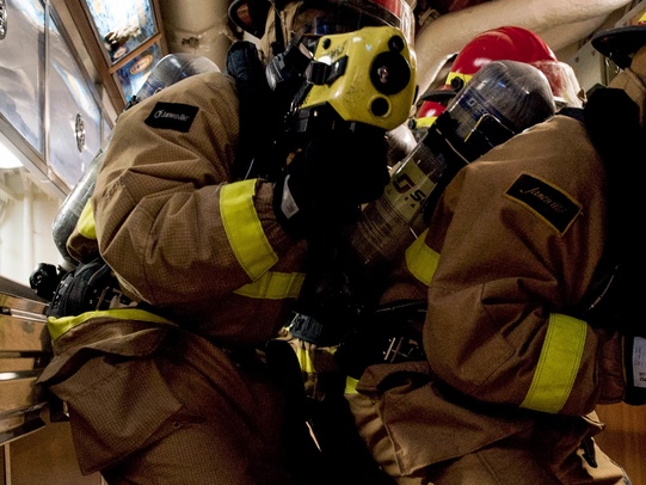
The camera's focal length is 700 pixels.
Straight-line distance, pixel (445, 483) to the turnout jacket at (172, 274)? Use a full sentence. The straight-line distance between pixel (445, 483) and the turnout jacket at (172, 274) is 0.55 m.
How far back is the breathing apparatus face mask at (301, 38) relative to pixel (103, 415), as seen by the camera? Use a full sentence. The additional distance from the camera to the breathing apparatus face mask at (301, 38), beyond pixel (103, 415), is 0.23 m.
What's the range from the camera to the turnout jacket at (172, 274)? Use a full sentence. The distance from the camera to the turnout jacket at (172, 274) comes out to 1.13 m.
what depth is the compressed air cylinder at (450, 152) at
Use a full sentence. Looking through the camera, the compressed air cylinder at (450, 152) is about 1.24 m away.
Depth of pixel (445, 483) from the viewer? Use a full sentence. The distance between the lens and pixel (445, 483) is 1.14 m.
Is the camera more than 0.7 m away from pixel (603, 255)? Yes.
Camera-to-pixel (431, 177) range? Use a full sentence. Looking through the camera, pixel (431, 177) is about 1.24 m away.
